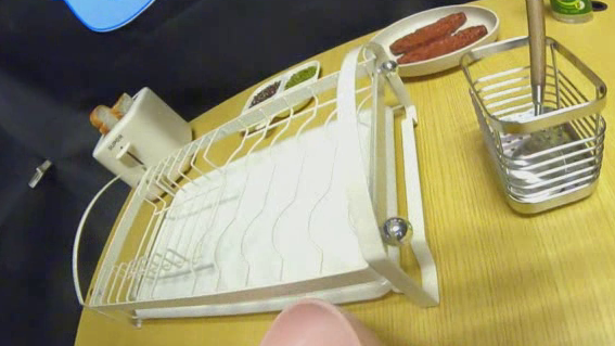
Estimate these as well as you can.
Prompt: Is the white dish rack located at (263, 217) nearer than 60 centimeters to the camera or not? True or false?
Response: true

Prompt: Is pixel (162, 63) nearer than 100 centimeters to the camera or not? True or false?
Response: true

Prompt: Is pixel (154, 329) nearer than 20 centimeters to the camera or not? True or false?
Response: false

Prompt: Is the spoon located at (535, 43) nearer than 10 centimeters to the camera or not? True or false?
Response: false

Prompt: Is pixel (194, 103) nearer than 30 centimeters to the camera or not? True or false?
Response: false

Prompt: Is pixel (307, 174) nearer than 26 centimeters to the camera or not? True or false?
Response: false

